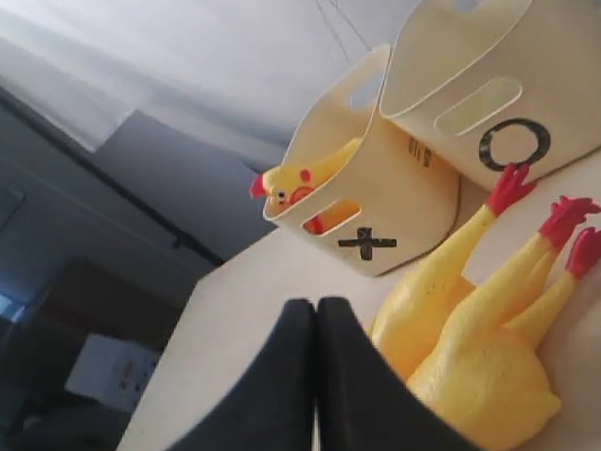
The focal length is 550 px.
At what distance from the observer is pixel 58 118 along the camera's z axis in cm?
126.9

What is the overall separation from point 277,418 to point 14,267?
240.0 centimetres

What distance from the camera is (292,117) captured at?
1.04 m

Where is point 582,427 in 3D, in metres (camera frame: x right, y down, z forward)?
(0.174, 0.125, 0.351)

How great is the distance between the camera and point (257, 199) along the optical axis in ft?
4.59

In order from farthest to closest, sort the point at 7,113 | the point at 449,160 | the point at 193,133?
the point at 7,113 > the point at 193,133 > the point at 449,160

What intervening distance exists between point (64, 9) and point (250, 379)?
3.507 feet

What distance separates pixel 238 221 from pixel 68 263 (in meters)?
0.93

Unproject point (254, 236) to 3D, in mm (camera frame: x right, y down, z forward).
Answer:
(-127, 29, 1541)

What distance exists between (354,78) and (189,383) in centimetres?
55.4

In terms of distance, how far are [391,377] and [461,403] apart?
0.925ft

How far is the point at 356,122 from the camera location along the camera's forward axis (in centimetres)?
76.8

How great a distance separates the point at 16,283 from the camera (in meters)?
2.26

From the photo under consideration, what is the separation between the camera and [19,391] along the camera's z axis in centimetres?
175.0

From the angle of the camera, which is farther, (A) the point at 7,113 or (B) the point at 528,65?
(A) the point at 7,113

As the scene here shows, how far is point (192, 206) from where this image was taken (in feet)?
4.94

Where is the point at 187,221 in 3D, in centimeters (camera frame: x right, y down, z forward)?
(-31.6, -1.2, 156.9)

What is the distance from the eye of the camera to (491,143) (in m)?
0.49

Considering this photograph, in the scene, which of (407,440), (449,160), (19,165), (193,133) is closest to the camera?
(407,440)

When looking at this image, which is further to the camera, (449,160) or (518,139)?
(449,160)

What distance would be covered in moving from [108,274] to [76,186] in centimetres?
43.9

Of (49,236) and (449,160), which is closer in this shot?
(449,160)

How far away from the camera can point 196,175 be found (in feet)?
4.55
